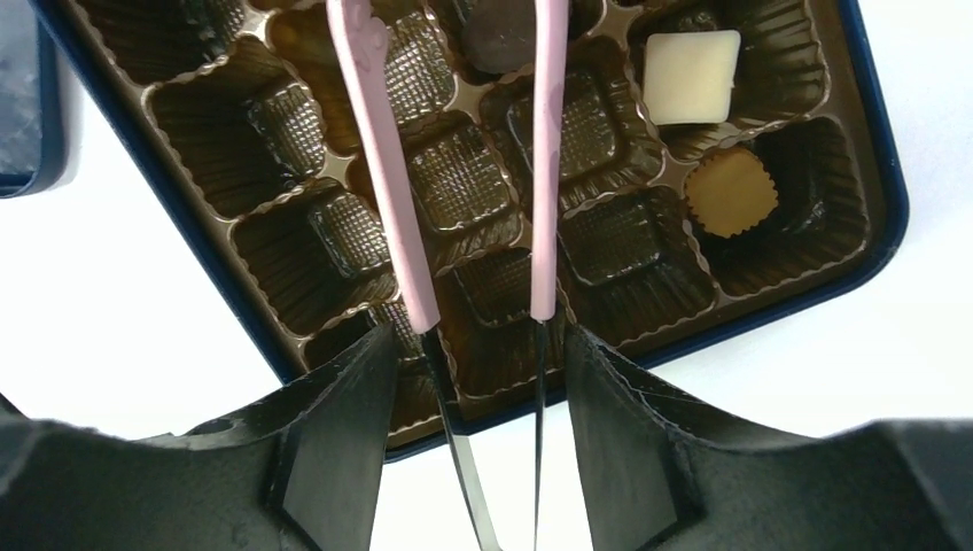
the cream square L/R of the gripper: right
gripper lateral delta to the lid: 182 mm to the left
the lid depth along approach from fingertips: 91 mm
